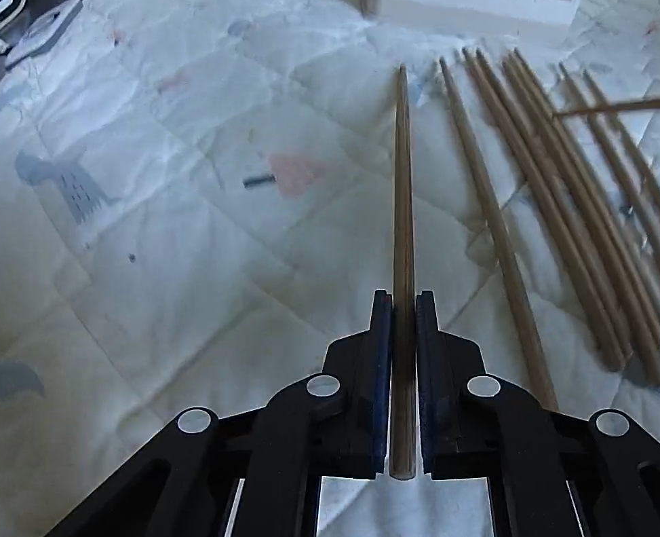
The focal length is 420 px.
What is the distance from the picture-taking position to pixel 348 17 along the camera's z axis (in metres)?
0.287

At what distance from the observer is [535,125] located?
0.222 metres

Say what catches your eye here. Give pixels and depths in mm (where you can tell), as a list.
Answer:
- quilted mat (131, 167): 189 mm
- chopstick (403, 194)

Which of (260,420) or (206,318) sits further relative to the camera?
(206,318)

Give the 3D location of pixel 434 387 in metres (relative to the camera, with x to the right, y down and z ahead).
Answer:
(0.020, 0.025, 0.081)

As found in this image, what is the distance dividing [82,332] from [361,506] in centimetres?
11.8

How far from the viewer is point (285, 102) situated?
222 millimetres

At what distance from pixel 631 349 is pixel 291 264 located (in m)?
0.149

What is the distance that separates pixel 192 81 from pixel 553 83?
0.835 feet

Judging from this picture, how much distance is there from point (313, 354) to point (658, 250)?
0.181 m

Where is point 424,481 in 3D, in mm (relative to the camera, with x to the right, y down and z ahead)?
(27, 71, 122)

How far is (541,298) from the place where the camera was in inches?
6.33

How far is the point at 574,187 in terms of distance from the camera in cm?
19.1

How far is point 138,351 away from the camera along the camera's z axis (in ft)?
0.468

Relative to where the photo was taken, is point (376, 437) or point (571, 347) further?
point (571, 347)

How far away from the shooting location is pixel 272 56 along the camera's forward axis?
248 millimetres

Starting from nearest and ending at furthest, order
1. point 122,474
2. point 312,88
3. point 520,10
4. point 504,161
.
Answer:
1. point 122,474
2. point 504,161
3. point 312,88
4. point 520,10

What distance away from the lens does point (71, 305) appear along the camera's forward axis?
14.9cm
